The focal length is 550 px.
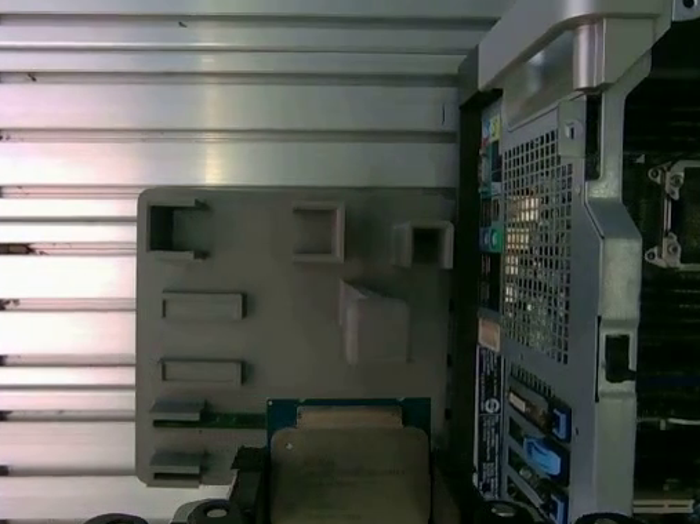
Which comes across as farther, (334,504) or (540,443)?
(540,443)

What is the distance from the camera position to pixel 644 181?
38.2 cm

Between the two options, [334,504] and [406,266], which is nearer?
[334,504]

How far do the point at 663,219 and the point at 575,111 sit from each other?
18.2 cm

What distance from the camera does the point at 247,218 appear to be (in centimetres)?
37.3

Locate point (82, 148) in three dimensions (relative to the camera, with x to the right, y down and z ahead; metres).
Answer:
(-0.186, -0.079, 0.367)

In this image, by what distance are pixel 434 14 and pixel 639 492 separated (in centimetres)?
36.2

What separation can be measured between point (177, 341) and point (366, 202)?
0.533ft

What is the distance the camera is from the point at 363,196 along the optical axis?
15.00 inches

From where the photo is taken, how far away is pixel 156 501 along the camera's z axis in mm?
383

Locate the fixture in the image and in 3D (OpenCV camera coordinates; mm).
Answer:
(290, 321), at (-42, 42, 378)

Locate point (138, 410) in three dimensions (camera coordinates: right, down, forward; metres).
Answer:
(-0.147, 0.104, 0.372)

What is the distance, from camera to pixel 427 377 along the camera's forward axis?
1.281ft

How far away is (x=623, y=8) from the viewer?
222 mm

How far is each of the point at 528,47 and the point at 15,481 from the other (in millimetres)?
430

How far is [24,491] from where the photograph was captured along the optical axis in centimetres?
37.5

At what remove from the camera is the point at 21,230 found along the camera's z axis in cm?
36.6

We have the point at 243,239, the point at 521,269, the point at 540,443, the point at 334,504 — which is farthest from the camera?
the point at 243,239

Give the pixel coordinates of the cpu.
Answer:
(350, 495)
